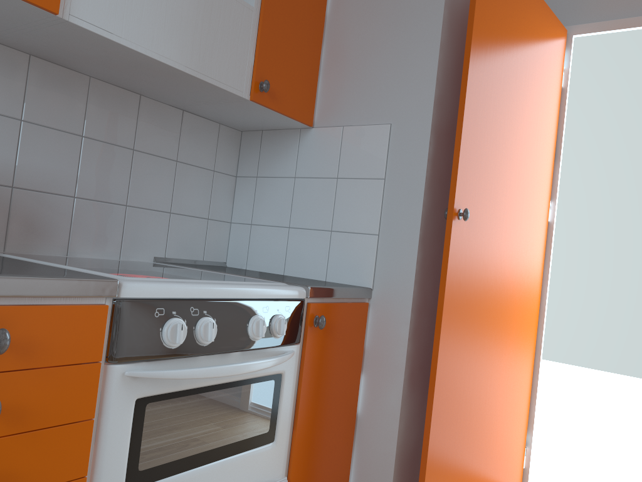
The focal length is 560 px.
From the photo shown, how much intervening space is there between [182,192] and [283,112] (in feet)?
1.55

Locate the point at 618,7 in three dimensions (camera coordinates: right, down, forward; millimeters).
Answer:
(1311, -947, 2320)

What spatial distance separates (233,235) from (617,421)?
8781 mm

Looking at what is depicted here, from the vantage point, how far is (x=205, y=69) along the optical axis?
5.26 feet

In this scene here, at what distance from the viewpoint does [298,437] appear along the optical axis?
155cm

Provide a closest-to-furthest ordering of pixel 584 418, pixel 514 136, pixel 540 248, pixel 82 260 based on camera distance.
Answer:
pixel 82 260, pixel 514 136, pixel 540 248, pixel 584 418

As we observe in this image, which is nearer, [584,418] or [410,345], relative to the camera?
[410,345]

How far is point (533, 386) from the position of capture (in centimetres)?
234

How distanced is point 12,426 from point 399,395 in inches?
45.8

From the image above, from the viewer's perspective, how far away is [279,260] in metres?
2.07

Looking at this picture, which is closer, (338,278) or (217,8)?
(217,8)

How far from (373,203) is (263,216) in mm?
479

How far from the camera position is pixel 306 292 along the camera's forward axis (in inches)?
60.9

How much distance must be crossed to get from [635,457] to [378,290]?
689 cm

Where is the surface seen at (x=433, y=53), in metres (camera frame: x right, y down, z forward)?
(0.42, -0.58, 1.79)

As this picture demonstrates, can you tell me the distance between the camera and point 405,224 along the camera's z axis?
179 cm

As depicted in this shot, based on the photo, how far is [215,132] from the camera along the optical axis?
2.13m

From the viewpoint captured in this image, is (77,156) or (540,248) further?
(540,248)

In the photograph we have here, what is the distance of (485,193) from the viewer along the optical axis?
6.07ft

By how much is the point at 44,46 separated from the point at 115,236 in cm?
61

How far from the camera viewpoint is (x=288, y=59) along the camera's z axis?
1.88 metres

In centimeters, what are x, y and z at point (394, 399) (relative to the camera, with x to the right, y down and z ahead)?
(28, 52, 175)

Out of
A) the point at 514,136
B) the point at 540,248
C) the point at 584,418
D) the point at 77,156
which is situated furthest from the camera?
the point at 584,418
